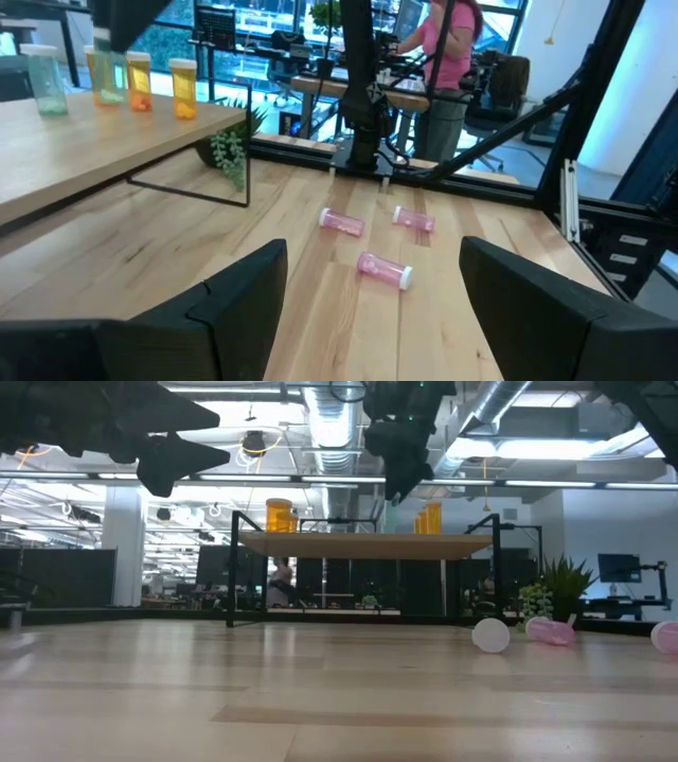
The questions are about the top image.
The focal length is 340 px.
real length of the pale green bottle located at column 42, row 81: 2.5 inches
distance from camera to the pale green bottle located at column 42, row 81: 12.5 inches
